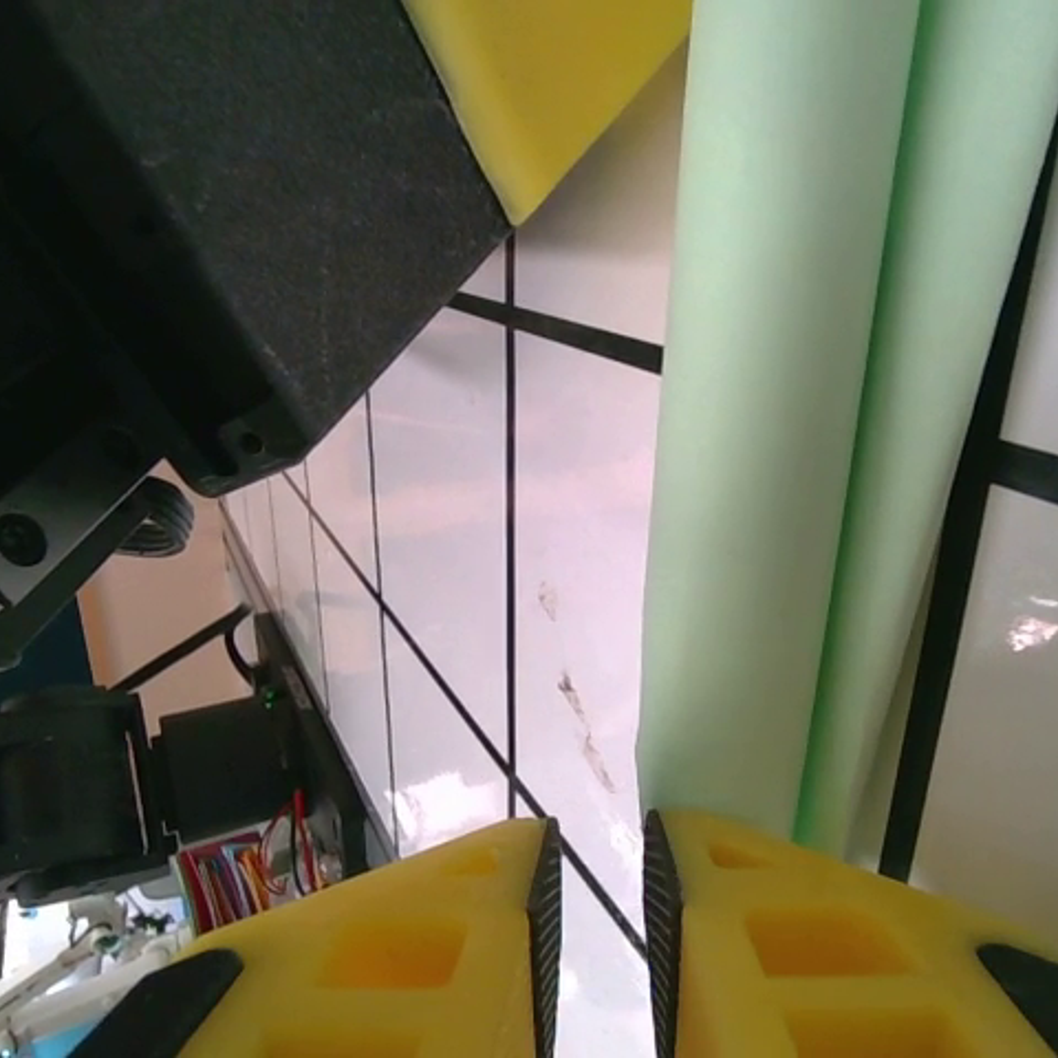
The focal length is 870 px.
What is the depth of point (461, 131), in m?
0.078
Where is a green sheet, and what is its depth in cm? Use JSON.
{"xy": [794, 98], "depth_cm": 6.8}
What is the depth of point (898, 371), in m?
0.078
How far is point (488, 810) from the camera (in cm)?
21.1
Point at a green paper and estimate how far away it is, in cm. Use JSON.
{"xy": [990, 56], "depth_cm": 6.6}
